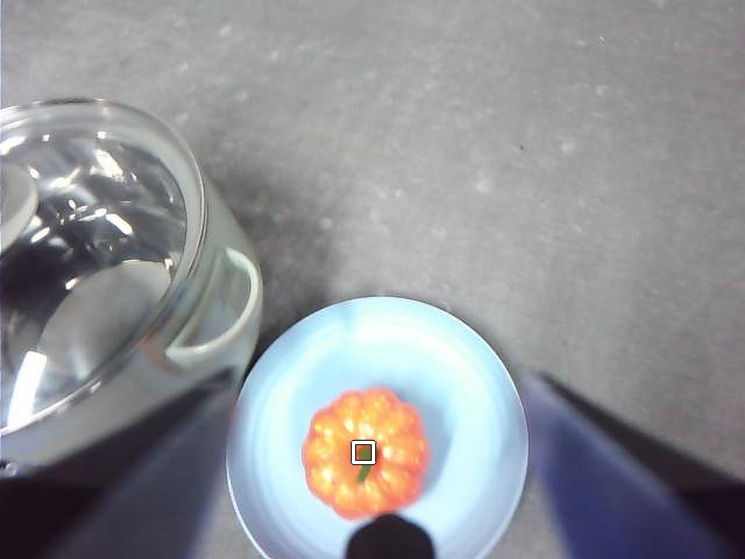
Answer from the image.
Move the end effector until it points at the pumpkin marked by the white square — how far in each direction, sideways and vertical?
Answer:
Needs 0.010 meters to the left and 0.137 meters down to point at the pumpkin marked by the white square.
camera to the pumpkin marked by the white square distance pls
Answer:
Roughly 0.312 meters from the viewpoint.
